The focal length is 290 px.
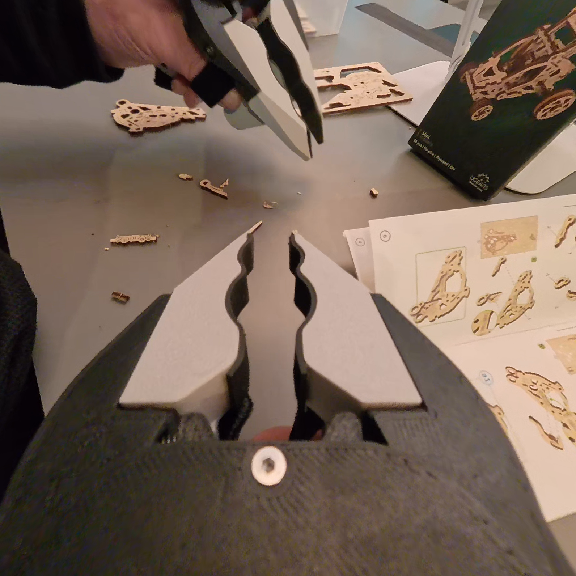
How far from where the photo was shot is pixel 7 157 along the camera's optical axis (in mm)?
238

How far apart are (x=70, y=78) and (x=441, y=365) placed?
305mm

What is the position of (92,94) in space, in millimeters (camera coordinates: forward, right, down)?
(293, -216, -216)

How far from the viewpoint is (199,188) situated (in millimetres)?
244

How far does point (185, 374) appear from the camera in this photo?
70 mm

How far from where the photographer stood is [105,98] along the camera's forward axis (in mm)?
292

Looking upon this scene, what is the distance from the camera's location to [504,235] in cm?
18.4

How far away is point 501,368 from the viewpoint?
193 mm

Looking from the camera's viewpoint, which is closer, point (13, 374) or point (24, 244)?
point (13, 374)

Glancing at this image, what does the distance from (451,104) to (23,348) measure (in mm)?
361

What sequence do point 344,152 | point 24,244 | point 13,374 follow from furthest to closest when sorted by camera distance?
1. point 344,152
2. point 24,244
3. point 13,374

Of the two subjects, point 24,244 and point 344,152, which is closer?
point 24,244

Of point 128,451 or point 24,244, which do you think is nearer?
point 128,451

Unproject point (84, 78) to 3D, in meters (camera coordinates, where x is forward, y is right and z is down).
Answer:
(0.212, -0.164, -0.170)

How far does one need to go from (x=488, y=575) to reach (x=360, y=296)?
0.207 ft

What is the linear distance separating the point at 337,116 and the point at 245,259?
27.5cm

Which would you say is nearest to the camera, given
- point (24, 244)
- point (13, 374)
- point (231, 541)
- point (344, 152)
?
point (231, 541)

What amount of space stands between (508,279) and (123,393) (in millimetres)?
218

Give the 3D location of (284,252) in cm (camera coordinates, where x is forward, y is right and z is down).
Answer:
(22.1, -0.3, -2.9)

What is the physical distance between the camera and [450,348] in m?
0.197

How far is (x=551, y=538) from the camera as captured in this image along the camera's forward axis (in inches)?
2.02

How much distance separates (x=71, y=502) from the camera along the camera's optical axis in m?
0.046

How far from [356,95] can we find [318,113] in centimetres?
14.9
